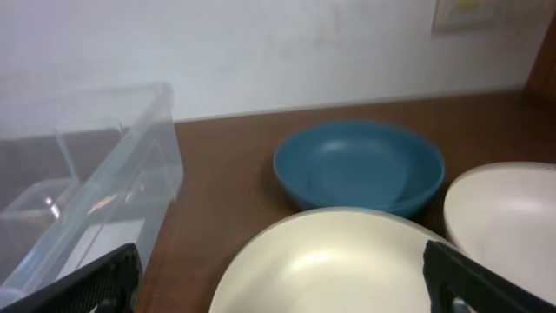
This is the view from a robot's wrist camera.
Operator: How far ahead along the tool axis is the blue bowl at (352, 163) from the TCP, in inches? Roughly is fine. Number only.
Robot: 12
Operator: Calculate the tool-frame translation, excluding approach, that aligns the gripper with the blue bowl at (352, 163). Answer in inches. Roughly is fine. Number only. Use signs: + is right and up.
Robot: [4, -4]
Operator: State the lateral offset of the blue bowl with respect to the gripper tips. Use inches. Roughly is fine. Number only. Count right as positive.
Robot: 4
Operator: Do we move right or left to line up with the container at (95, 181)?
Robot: left
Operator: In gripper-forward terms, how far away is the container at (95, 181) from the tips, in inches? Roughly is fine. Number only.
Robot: 4
